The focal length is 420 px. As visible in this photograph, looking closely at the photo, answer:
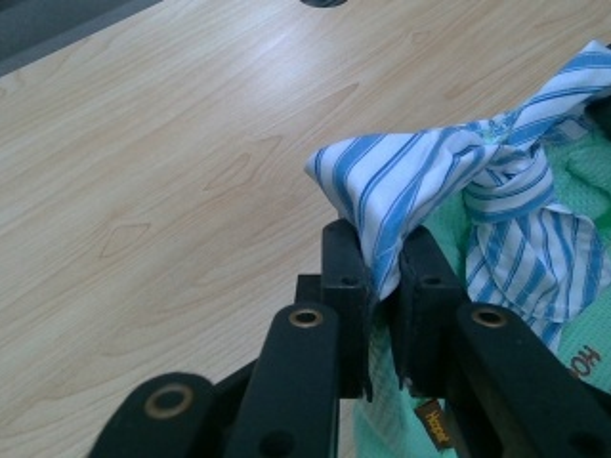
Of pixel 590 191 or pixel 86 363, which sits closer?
pixel 590 191

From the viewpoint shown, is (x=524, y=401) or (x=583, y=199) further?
(x=583, y=199)

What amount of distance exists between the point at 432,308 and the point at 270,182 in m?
0.192

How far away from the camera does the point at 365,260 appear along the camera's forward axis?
0.087 metres

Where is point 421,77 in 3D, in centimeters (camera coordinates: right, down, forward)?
(8.4, -11.0, 29.5)

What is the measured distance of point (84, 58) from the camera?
0.321 metres

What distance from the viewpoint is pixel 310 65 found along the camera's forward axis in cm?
30.5

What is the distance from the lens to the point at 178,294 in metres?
0.222

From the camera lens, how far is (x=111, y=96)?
0.299 metres

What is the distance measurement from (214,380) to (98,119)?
0.198 m

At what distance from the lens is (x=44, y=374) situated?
0.675 feet

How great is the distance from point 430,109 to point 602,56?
0.188 m

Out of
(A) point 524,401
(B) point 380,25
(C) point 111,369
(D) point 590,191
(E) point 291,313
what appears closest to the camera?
(A) point 524,401

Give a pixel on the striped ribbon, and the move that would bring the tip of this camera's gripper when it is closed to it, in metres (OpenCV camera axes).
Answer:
(405, 176), offset (0.005, -0.018, -0.028)

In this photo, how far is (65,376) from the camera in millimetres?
205

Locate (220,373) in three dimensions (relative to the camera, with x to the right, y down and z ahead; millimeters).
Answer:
(-40, 69, 201)

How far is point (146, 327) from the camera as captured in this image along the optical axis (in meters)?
0.215

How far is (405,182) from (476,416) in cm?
4.5
